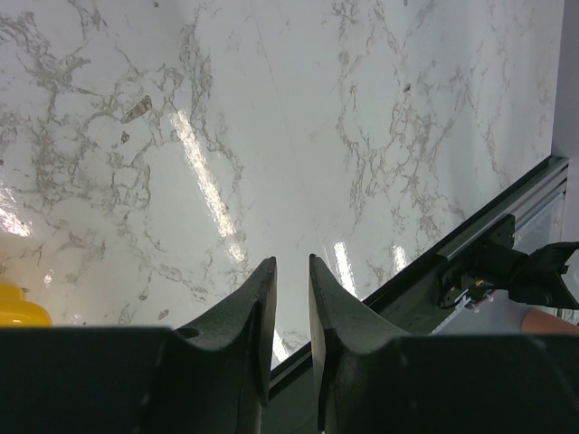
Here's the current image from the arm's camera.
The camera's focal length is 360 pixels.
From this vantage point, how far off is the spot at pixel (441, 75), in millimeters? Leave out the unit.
416

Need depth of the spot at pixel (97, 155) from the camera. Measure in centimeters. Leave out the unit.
24.4

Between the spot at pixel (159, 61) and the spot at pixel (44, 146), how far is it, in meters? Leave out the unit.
0.095

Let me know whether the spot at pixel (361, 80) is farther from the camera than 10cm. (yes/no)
yes

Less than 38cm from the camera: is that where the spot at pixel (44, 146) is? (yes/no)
yes

